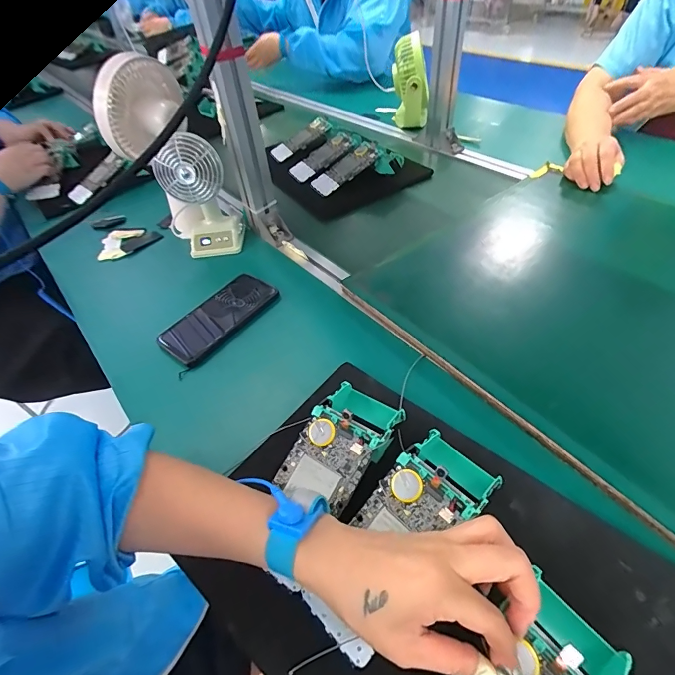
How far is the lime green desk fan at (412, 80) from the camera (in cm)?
87.4
